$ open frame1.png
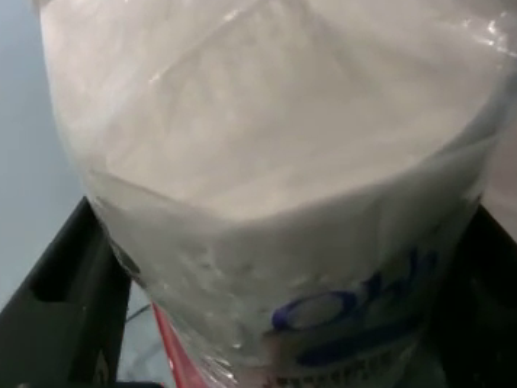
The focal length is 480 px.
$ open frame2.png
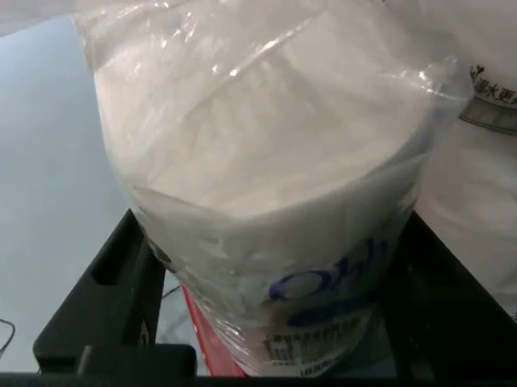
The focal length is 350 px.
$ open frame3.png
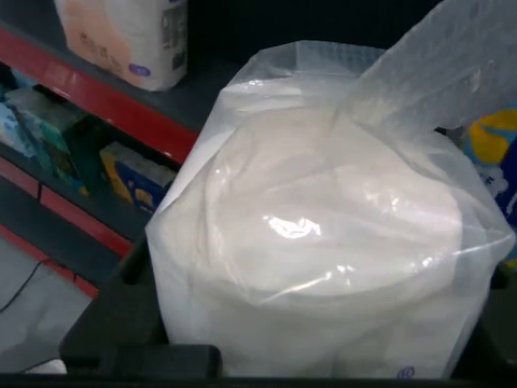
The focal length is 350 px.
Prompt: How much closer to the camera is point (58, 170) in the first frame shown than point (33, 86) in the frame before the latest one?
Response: 35 cm

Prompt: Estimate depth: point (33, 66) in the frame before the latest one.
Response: 180 cm

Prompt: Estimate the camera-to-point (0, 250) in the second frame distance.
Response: 120 cm

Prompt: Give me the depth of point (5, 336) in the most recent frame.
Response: 108 cm

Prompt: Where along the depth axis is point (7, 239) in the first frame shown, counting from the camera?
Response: 125 cm

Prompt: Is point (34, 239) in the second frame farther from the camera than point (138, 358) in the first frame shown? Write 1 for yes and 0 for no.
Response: 1

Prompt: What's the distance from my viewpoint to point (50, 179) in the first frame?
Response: 135 cm

